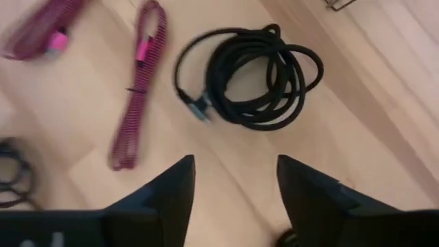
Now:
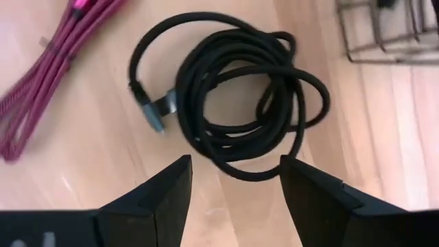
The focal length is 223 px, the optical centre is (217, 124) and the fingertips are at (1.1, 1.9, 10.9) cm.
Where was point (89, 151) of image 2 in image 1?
[173, 150]
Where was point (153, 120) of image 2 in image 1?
[200, 114]
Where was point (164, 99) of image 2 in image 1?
[202, 97]
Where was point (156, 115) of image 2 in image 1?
[200, 110]
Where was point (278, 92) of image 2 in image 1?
[278, 65]
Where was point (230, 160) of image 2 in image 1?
[255, 121]
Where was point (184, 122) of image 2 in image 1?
[218, 108]
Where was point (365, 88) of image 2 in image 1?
[360, 26]
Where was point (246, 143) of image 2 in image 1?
[264, 109]
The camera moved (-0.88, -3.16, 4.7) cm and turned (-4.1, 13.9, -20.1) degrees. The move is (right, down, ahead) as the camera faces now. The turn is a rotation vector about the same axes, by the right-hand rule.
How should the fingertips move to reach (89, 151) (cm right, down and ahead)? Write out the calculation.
Same point in image 1: (173, 150)
Lens distortion: small
Without the rotation = (173, 150) rotated by (4.1, -13.9, 20.1) degrees = (110, 108)
Shift in y = 108 − 151 = -43 px
Pixels from centre = 108 − 124 = -16 px
Depth = (focal length × move down − pixels from centre × move ahead) / shift = (223 × (-3.16) − (-16) × 4.7) / (-43) = (-704.68 − (-75.2)) / (-43) = -629.48 / (-43) = 14.6 cm
Right of the camera = (x − centre x) × depth / focal length = (89 − 217) × 14.6 / 223 = -8.4 cm
Down from the camera = (y − centre y) × depth / focal length = (151 − 124) × 14.6 / 223 = 1.8 cm
From the fingertips = (right, down, depth) − fingertips = (-8.4, 1.8, 14.6) − (1.1, 1.9, 10.9) = (-9.5, -0.1, 3.7) cm
Would closing now pinch that exact spot? no
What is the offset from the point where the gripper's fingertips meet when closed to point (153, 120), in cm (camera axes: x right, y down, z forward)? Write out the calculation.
Same point in image 1: (200, 114)
Lens distortion: small
Without the rotation = (200, 114) rotated by (4.1, -13.9, 20.1) degrees = (152, 82)
Shift in y = 82 − 120 = -38 px
Pixels from centre = 82 − 124 = -42 px
Depth = (focal length × move down − pixels from centre × move ahead) / shift = (223 × (-3.16) − (-42) × 4.7) / (-38) = (-704.68 − (-197.4)) / (-38) = -507.28 / (-38) = 13.3 cm
Right of the camera = (x − centre x) × depth / focal length = (153 − 217) × 13.3 / 223 = -3.8 cm
Down from the camera = (y − centre y) × depth / focal length = (120 − 124) × 13.3 / 223 = -0.2 cm
From the fingertips = (right, down, depth) − fingertips = (-3.8, -0.2, 13.3) − (1.1, 1.9, 10.9) = (-4.9, -2.1, 2.4) cm
Would closing now pinch that exact spot? no
